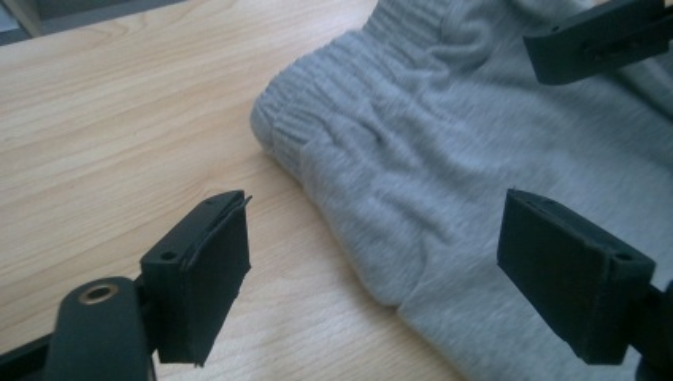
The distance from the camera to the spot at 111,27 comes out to 24.8 cm.
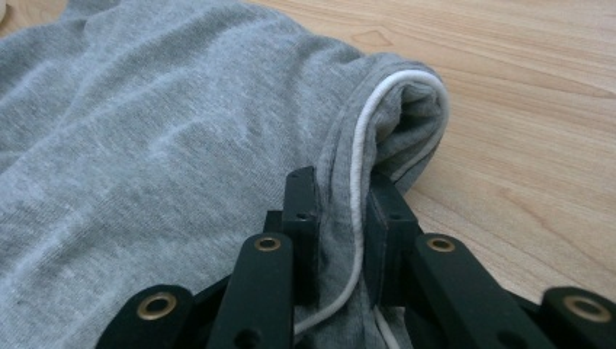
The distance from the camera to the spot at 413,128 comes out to 8.6 cm.
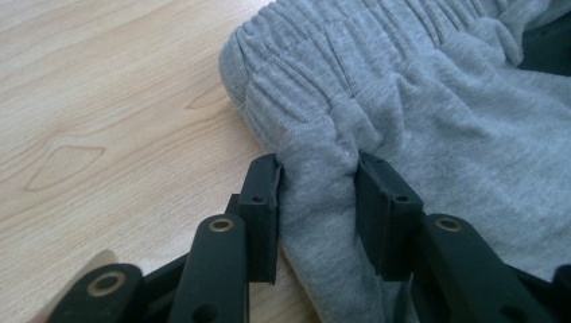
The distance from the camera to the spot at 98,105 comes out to 12.9 cm.
